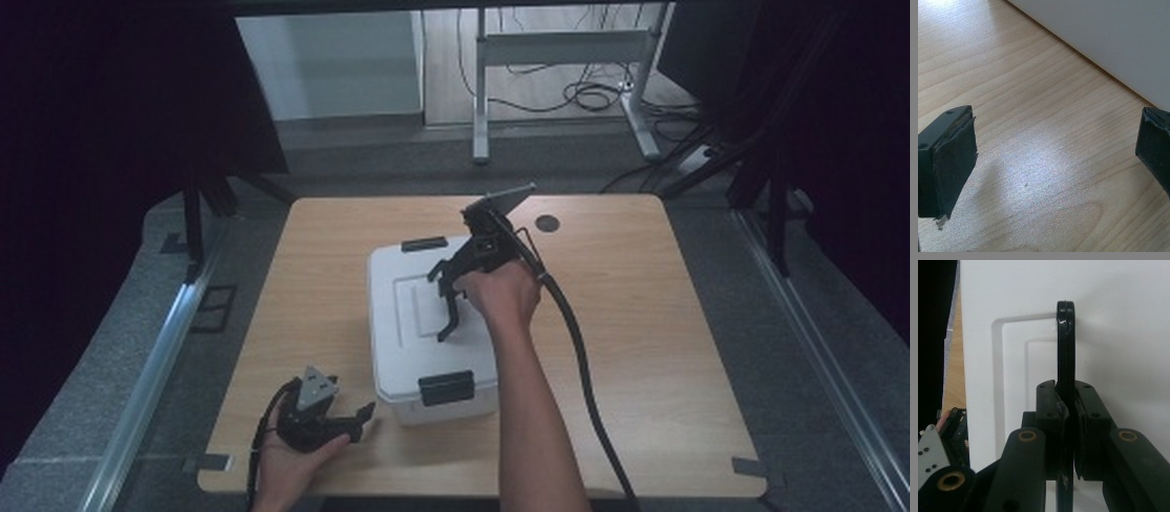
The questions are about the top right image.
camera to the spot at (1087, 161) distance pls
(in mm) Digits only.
125
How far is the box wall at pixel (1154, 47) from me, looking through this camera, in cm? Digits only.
11.7
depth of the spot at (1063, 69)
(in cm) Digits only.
15.7
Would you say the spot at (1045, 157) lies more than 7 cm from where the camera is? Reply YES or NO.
YES.
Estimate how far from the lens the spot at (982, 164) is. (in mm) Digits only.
123
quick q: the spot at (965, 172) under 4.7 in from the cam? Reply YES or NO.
YES.
